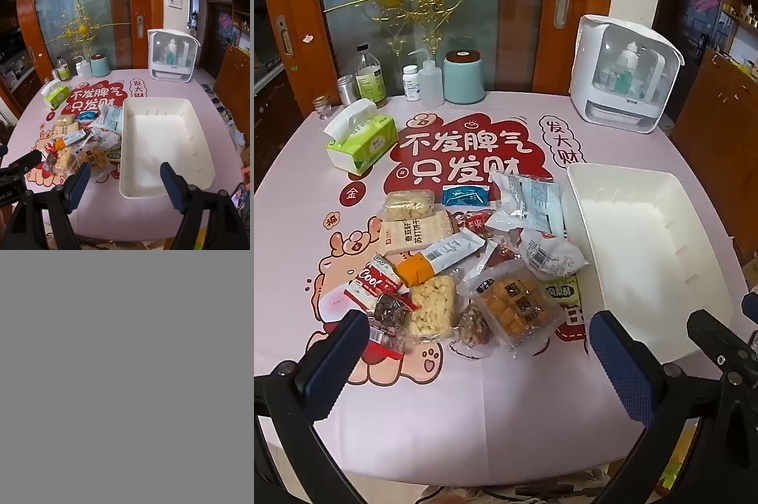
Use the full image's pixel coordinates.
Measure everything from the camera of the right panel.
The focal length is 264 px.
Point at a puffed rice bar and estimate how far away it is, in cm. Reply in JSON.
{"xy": [433, 305], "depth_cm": 32.1}
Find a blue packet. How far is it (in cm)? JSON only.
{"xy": [464, 195], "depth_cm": 43.5}
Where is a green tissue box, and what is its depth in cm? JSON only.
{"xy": [362, 143], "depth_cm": 44.9}
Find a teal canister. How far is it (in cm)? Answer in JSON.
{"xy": [463, 76], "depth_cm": 56.7}
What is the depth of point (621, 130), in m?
0.607
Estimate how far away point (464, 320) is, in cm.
31.3
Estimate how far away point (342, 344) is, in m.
0.081
